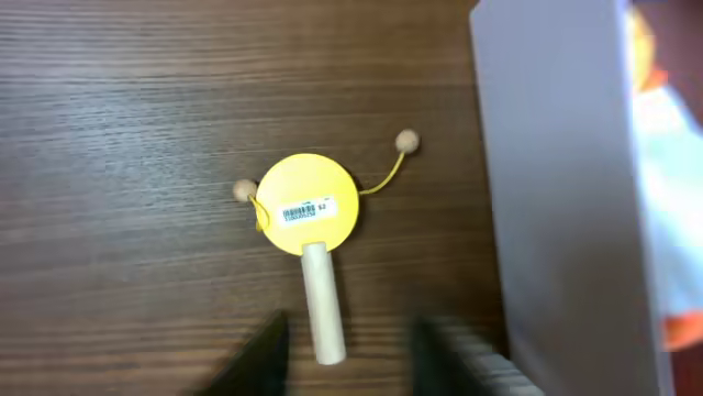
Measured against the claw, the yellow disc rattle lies left.
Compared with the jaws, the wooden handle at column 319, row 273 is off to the left.
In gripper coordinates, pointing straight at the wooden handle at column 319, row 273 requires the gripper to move down.
